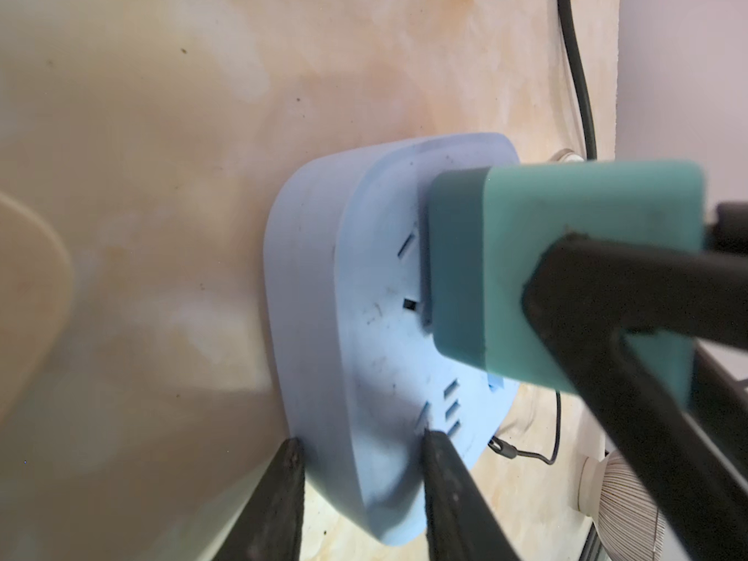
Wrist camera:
Work out how far the gripper fingertips are from the teal charger. Use cm. Leave out the unit.
6.8
